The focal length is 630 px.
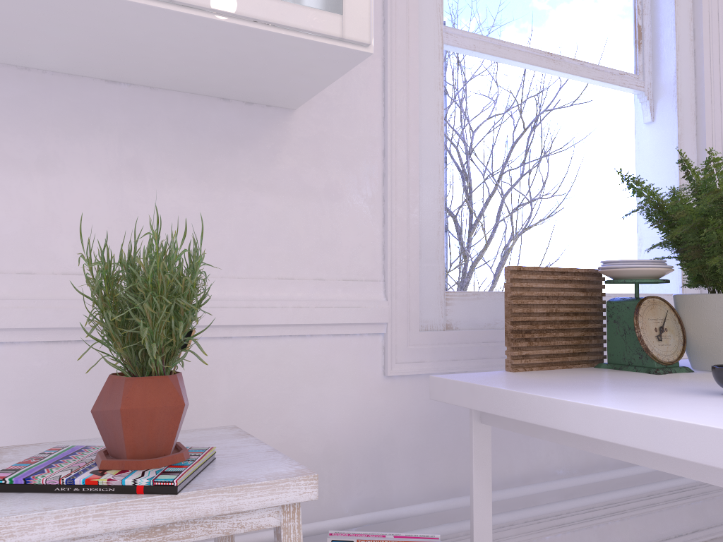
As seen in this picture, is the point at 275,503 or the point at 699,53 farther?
the point at 699,53

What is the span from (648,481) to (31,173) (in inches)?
77.8

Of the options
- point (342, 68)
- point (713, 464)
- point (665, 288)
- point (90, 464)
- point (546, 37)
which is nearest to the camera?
point (713, 464)

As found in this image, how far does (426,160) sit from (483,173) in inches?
77.5

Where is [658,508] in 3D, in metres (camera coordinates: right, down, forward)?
(0.96, 0.77, 2.02)

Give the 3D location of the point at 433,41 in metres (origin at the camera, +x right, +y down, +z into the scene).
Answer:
(0.20, -0.64, 1.75)

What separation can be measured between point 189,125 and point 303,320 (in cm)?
51

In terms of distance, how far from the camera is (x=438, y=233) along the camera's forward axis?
68.1 inches

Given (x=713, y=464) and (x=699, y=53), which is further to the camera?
(x=699, y=53)

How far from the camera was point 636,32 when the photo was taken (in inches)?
91.5

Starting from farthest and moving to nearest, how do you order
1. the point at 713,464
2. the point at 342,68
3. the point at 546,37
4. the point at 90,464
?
the point at 546,37 > the point at 342,68 > the point at 90,464 > the point at 713,464

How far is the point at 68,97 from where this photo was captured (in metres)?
1.27

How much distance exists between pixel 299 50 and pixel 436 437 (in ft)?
3.39

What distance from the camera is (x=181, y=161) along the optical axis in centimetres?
137

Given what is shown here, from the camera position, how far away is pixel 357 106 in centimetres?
159

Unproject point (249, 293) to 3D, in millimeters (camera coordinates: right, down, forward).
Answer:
(-255, 51, 1425)

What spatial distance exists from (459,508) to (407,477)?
194mm

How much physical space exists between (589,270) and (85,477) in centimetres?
118

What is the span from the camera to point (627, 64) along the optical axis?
2298mm

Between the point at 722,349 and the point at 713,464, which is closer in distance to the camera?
the point at 713,464

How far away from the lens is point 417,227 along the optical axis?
1.66 m

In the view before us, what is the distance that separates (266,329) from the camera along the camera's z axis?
1.43 m

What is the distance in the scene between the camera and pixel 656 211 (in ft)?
4.75
